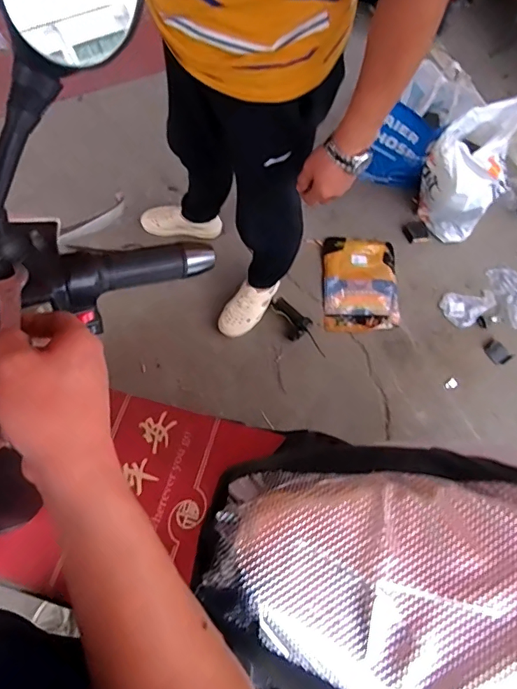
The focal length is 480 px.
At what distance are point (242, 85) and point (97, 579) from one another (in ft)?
2.030

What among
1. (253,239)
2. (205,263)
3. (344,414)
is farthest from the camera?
(344,414)

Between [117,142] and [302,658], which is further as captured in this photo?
[117,142]

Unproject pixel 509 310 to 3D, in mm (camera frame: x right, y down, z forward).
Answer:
(723, -98, 1368)

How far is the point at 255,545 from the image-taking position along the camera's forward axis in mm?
525

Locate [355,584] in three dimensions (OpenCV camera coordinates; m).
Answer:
(0.103, 0.255, 0.503)

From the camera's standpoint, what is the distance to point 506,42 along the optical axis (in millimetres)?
1596

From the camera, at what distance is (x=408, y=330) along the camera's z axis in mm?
1379

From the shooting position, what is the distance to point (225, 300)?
4.590ft

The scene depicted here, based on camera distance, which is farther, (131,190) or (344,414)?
(131,190)

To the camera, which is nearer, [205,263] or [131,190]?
[205,263]

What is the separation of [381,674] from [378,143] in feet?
4.221

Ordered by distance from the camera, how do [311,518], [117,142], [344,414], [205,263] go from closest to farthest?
1. [205,263]
2. [311,518]
3. [344,414]
4. [117,142]

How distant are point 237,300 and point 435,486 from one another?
90.9 cm

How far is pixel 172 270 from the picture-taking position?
0.453 metres

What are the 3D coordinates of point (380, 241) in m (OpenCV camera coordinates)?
(0.378, -0.319, 1.473)

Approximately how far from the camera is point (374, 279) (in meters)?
1.415

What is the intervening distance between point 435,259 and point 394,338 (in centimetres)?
28.7

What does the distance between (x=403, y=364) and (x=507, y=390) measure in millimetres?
286

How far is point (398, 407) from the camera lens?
130.6 cm

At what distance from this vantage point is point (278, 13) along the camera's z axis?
54.4 cm

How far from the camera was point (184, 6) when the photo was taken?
0.582 meters

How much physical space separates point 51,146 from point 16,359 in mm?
1393
